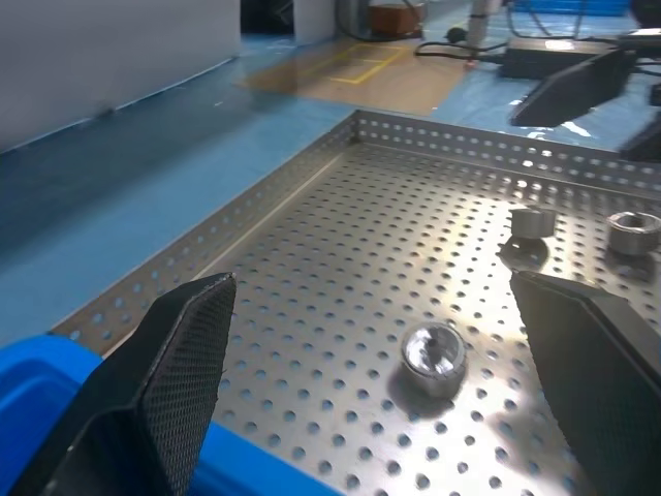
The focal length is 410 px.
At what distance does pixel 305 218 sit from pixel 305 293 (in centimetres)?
9.8

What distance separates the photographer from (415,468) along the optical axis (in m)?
0.194

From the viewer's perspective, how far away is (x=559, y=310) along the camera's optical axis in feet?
0.268

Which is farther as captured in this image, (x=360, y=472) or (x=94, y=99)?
(x=94, y=99)

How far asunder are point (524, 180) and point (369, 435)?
12.70 inches

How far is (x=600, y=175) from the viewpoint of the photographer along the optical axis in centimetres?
39.1

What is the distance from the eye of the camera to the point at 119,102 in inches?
23.68

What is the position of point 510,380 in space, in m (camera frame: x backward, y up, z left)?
(-0.231, -0.073, -0.104)

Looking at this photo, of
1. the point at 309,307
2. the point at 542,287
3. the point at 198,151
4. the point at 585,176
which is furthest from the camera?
the point at 198,151

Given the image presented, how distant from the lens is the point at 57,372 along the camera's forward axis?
6.94 inches

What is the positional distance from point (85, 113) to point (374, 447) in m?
0.582

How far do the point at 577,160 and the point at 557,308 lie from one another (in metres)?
0.387

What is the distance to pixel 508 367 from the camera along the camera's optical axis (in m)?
0.238

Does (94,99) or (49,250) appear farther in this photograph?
(94,99)

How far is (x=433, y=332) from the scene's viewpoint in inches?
9.23

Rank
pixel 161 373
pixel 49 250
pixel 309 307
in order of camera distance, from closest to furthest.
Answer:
pixel 161 373 < pixel 309 307 < pixel 49 250

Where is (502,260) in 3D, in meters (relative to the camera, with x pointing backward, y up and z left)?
(-0.316, -0.007, -0.136)

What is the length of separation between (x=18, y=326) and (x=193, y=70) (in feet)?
1.933

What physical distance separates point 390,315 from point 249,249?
13.2 cm

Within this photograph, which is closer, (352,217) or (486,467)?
(486,467)

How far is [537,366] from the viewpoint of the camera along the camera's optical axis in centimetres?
9.3

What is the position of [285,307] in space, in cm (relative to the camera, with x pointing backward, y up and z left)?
(-28.1, -3.8, 3.0)

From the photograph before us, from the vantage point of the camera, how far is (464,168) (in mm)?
439
